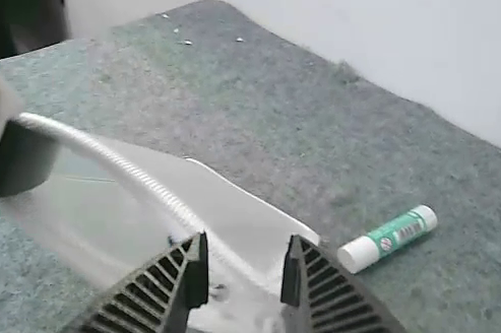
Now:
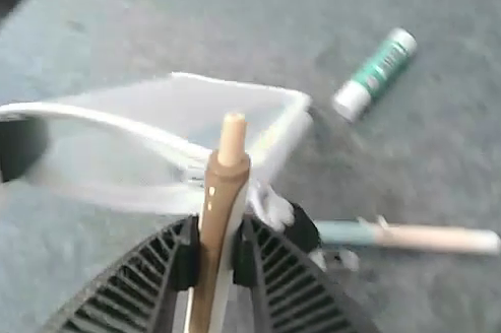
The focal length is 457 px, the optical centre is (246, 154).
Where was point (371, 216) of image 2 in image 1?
out of view
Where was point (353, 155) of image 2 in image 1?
hidden
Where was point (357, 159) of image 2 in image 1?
hidden
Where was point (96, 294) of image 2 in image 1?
on the gripper
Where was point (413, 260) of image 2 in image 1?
out of view
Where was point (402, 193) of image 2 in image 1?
out of view
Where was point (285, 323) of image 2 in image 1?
on the gripper
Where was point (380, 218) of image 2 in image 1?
out of view
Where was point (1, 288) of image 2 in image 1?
out of view
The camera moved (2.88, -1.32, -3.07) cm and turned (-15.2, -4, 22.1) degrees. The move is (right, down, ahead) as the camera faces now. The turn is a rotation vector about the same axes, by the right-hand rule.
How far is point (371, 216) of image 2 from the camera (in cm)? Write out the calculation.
Same point in image 1: out of view, so can't triangulate
Estimated depth ≈ 32.5 cm
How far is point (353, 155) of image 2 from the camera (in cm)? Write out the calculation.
Same point in image 1: hidden, so can't triangulate
Estimated depth ≈ 36.0 cm
